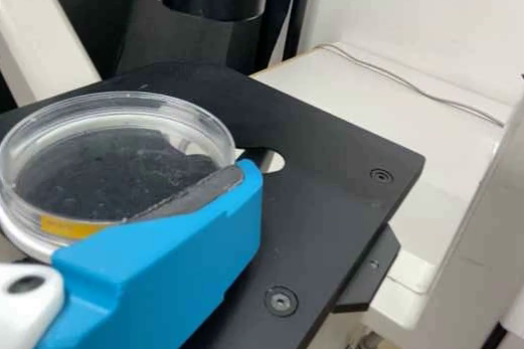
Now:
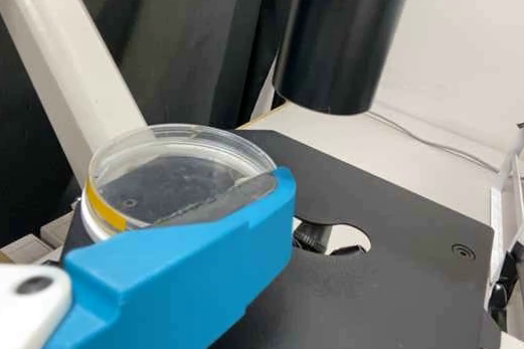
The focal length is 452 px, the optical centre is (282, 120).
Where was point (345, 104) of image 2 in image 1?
[226, 9]
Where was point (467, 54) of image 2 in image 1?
[478, 5]
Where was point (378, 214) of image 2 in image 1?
[305, 140]
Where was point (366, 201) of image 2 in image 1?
[297, 129]
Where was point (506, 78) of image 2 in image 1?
[519, 30]
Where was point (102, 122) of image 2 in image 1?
[31, 46]
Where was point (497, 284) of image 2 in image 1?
hidden
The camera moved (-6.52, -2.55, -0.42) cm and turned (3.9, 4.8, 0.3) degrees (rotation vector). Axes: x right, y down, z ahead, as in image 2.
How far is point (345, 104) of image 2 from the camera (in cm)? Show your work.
Same point in image 1: (226, 9)
Lens distortion: small
Corrected for the turn = (226, 9) rotated by (-3.9, -4.8, -0.3) degrees = (188, 40)
Shift in x = 188 - 345 = -157 px
Pixels from centre = 188 - 282 = -94 px
Depth = (focal length * move right - pixels from centre * move ahead) / shift = (452 * (-6.52) - (-94) * (-0.42)) / (-157) = (-2947.04 - 39.48) / (-157) = -2986.52 / (-157) = 19.0 cm
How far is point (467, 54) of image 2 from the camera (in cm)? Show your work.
Same point in image 1: (478, 5)
Lens distortion: small
Corrected for the turn = (478, 5) rotated by (-3.9, -4.8, -0.3) degrees = (432, 39)
Shift in x = 432 - 467 = -35 px
Pixels from centre = 432 - 282 = 150 px
Depth = (focal length * move right - pixels from centre * move ahead) / shift = (452 * (-6.52) - 150 * (-0.42)) / (-35) = (-2947.04 - (-63)) / (-35) = -2884.04 / (-35) = 82.4 cm
